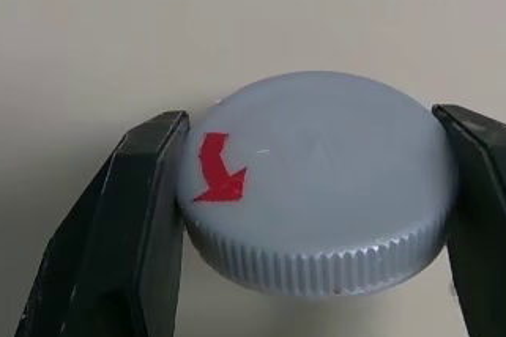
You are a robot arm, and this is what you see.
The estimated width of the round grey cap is 2 inches.
